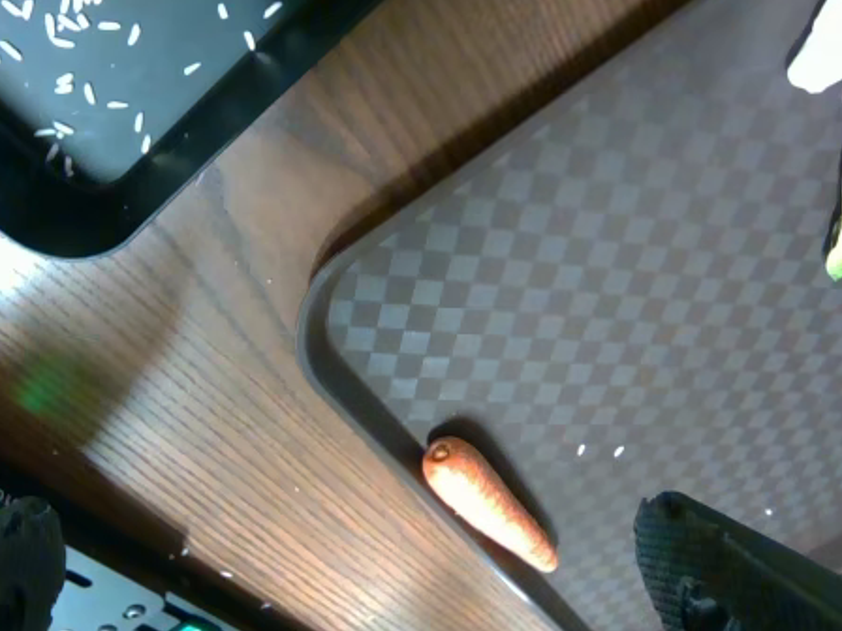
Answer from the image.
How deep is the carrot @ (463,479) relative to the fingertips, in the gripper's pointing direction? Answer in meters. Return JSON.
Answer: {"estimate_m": 0.150}
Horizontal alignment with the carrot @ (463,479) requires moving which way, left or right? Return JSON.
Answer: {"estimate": "right"}
